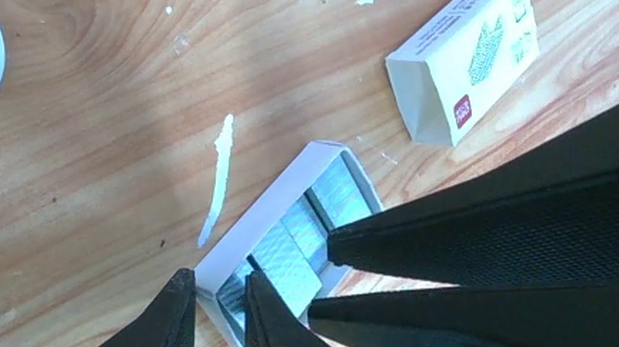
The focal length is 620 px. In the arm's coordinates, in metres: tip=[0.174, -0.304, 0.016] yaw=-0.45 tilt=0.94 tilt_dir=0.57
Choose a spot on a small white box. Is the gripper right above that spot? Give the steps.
Small white box: pixel (468, 54)
Spot straight below the gripper: (216, 284)
Error right in the picture ~ 0.084 m
Error up in the picture ~ 0.061 m
Picture right, in the arm's axes = (cos(yaw), sin(yaw)) = (cos(-0.45), sin(-0.45)) = (0.900, -0.435)
Picture up, in the arm's axes = (-sin(yaw), cos(yaw)) = (0.435, 0.900)
Move = error right * picture right + error up * picture up = 0.084 * (0.900, -0.435) + 0.061 * (0.435, 0.900) = (0.102, 0.018) m
New position = tip + move = (0.174, -0.304) + (0.102, 0.018) = (0.276, -0.286) m
Distance to move = sqrt(0.102**2 + 0.018**2) = 0.104 m
Lined up (within 0.02 m)? 0.104 >= 0.02, so no
